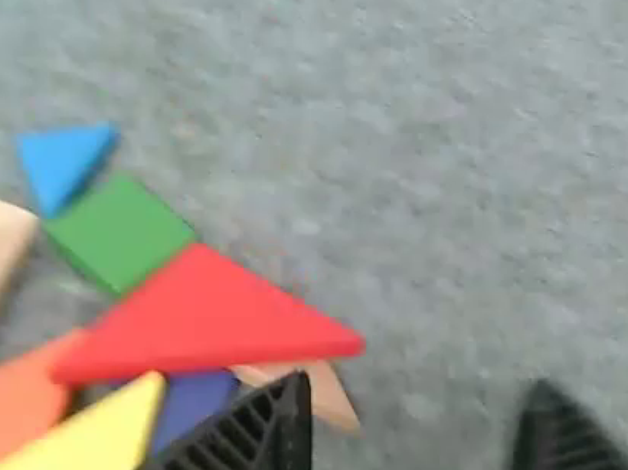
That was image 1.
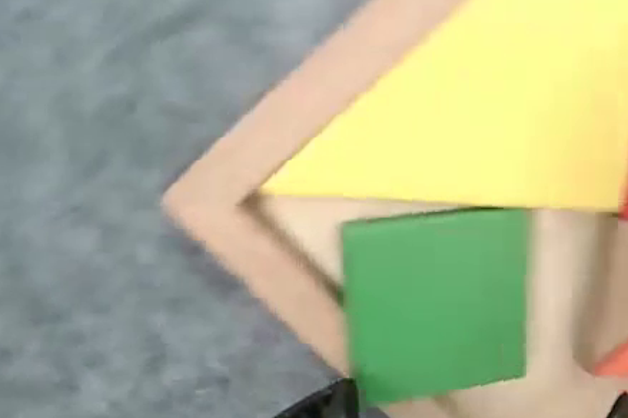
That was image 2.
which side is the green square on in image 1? Left
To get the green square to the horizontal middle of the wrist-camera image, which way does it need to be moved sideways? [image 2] Left
